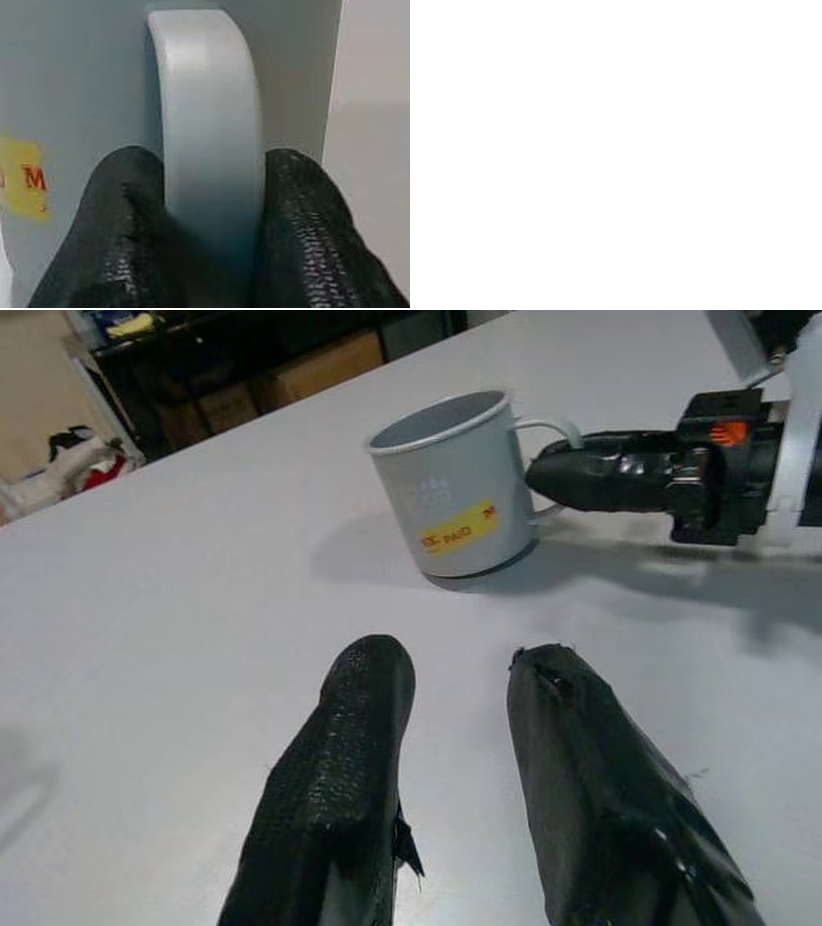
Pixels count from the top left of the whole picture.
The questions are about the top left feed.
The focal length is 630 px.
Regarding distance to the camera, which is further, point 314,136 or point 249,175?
point 314,136

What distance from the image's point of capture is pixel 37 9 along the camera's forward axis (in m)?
0.11

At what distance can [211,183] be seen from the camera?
0.08 metres

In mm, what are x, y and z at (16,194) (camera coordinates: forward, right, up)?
(139, -42, -9)

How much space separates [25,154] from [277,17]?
58 mm

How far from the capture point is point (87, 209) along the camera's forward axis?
74mm

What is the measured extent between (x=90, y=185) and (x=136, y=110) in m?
0.03

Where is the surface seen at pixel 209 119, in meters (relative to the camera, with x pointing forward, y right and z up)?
(0.077, 0.000, 0.004)

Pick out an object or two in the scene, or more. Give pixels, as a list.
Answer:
- smooth matt grey enamel-looking mug (155, 122)

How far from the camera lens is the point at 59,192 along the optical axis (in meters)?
0.13

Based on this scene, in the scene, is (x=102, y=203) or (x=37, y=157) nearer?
(x=102, y=203)

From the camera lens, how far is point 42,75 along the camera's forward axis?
0.12m

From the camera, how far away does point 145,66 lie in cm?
10.8

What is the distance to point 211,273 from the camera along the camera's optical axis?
8.0 centimetres

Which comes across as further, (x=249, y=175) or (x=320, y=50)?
(x=320, y=50)

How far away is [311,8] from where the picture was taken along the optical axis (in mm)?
119

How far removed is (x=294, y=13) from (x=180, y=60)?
45 mm
